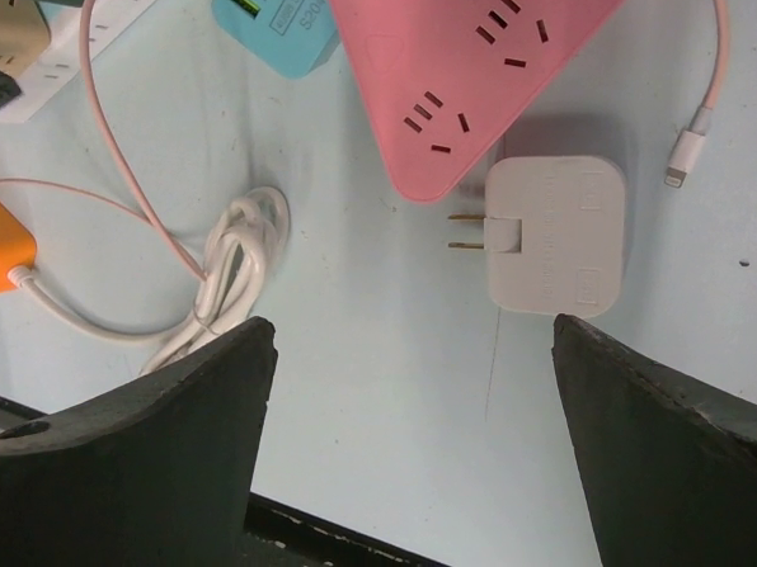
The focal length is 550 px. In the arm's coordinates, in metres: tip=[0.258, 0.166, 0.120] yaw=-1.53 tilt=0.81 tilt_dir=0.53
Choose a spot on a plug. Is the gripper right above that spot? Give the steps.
Plug: at (554, 246)
Going straight down, the gripper lands at: (509, 269)
Offset right in the picture ≈ 0.018 m
Offset up in the picture ≈ 0.011 m
Picture right, in the arm's axes = (cos(yaw), sin(yaw)) = (cos(-1.53), sin(-1.53)) = (0.041, -0.999)
Picture up, in the arm's axes = (-sin(yaw), cos(yaw)) = (0.999, 0.041)
Move = offset right × picture right + offset up × picture up = 0.018 × (0.041, -0.999) + 0.011 × (0.999, 0.041) = (0.012, -0.018) m
Goal = tip + move = (0.258, 0.166) + (0.012, -0.018) = (0.270, 0.148) m
Distance to move = √(0.012² + (-0.018)²) = 0.022 m
Lined up (within 0.02 m)? 0.022 ≥ 0.02, so no
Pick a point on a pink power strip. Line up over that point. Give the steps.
Pink power strip: at (464, 28)
Going straight down, the gripper lands at: (509, 269)
Offset right in the picture ≈ -0.009 m
Offset up in the picture ≈ 0.089 m
Picture right, in the arm's axes = (cos(yaw), sin(yaw)) = (cos(-1.53), sin(-1.53)) = (0.041, -0.999)
Picture up, in the arm's axes = (-sin(yaw), cos(yaw)) = (0.999, 0.041)
Move = offset right × picture right + offset up × picture up = -0.009 × (0.041, -0.999) + 0.089 × (0.999, 0.041) = (0.089, 0.013) m
Goal = tip + move = (0.258, 0.166) + (0.089, 0.013) = (0.347, 0.179) m
Distance to move = √(0.089² + 0.013²) = 0.090 m
Lined up before the move (within 0.02 m)? 0.090 ≥ 0.02, so no
